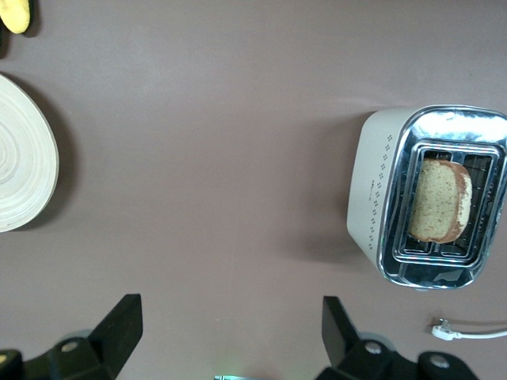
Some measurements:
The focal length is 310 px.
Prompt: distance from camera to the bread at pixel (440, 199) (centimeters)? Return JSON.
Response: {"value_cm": 38.1}

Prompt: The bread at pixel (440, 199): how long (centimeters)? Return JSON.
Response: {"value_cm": 10.5}

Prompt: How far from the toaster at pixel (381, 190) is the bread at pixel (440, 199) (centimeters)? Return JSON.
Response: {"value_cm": 7.2}

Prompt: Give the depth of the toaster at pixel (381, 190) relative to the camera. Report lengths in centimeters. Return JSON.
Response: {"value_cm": 42.3}

